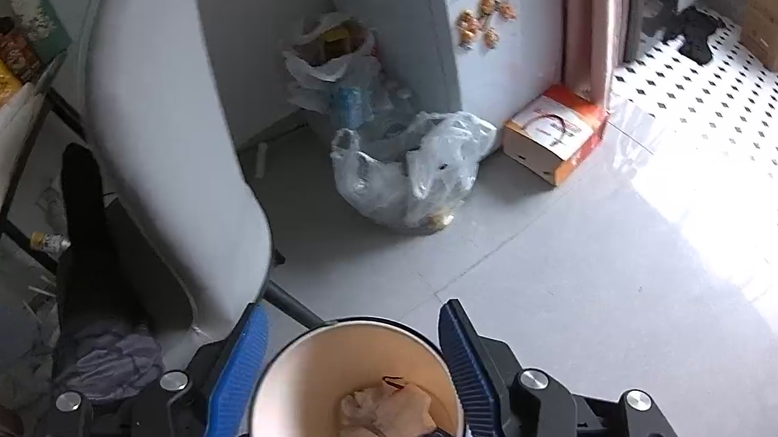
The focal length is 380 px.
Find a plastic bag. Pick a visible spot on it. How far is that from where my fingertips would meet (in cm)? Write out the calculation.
Where the fingertips would meet: at (354, 314), depth ≈ 12.9 cm
Plastic bag: at (424, 175), depth ≈ 80.3 cm
Ahead = object depth - fingertip depth = 80.3 - 12.9 = 67.4 cm
Right of the fingertips ≈ 15.7 cm
Down from the fingertips ≈ -11.2 cm
Total distance = √(ahead² + right² + down²) = √(67.4² + 15.7² + (-11.2)²) = 70.1 cm
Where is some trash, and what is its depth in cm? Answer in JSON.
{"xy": [390, 434], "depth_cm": 49.7}
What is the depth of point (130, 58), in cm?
23.7
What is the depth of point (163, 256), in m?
0.347
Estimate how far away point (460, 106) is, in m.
0.827
